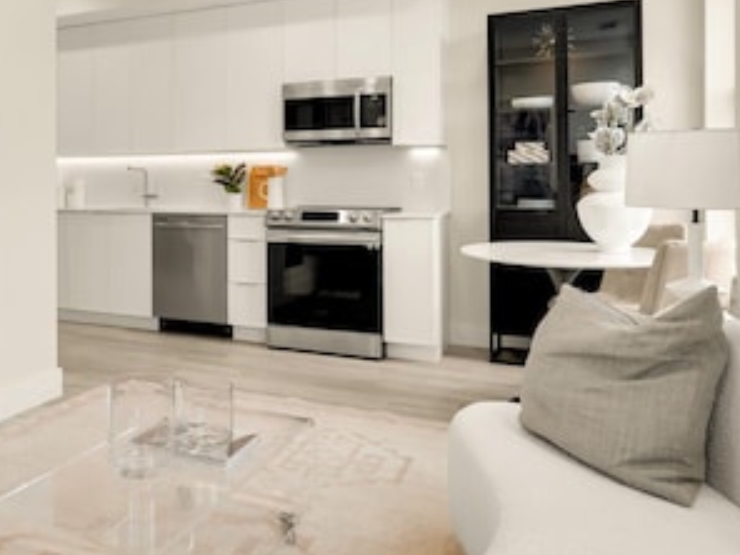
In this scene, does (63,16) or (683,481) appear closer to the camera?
(683,481)

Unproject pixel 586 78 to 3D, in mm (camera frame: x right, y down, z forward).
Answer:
(1332, -1301, 4909)

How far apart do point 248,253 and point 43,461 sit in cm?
262

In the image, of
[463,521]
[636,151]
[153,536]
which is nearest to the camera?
[153,536]

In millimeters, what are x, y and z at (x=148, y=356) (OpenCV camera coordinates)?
(-1503, 531, 4757)

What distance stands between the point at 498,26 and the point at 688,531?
12.9 feet

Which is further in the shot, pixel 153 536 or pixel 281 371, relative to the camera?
pixel 281 371

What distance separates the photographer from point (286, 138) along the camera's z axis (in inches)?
201

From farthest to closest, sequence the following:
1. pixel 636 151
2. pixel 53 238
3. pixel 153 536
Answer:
1. pixel 53 238
2. pixel 636 151
3. pixel 153 536

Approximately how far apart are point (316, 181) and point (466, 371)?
1714 millimetres

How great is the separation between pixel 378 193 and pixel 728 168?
297 cm

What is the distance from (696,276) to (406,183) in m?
2.51

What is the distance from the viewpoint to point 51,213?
351cm

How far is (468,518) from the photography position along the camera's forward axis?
2.14 meters

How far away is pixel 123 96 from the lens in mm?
5462

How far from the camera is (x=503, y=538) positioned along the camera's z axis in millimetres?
1623

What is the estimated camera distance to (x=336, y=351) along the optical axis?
5075mm

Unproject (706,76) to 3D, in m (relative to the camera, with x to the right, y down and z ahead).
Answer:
(1.96, -1.25, 4.78)

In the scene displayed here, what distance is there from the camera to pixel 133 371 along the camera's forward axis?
435 centimetres

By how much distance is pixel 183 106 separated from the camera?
5330 mm

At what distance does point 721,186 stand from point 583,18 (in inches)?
106

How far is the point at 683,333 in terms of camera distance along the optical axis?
1945 mm

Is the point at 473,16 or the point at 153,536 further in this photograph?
the point at 473,16
